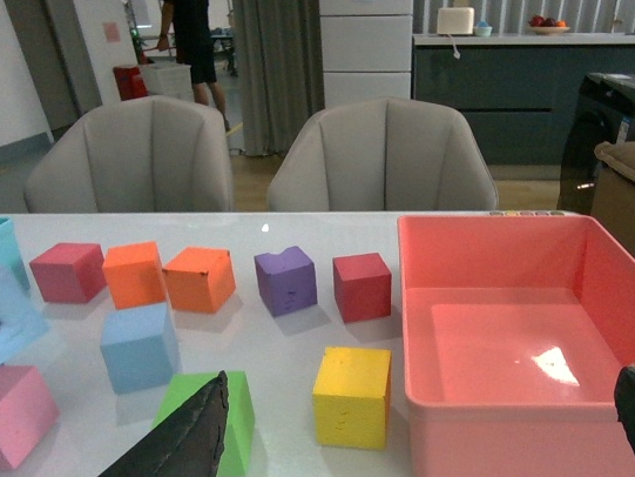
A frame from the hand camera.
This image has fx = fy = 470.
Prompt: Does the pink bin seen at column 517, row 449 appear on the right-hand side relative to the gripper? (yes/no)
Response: yes

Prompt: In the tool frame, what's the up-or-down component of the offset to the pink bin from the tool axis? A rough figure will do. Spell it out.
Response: down: twenty centimetres

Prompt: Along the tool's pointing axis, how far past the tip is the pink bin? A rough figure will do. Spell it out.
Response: fifteen centimetres

